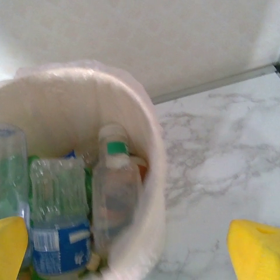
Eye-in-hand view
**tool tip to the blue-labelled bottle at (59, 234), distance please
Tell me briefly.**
approx 6.6 inches

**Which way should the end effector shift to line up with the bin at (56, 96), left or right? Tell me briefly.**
Left for the bin at (56, 96).

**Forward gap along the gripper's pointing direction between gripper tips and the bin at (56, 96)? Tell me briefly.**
Roughly 9.3 inches.

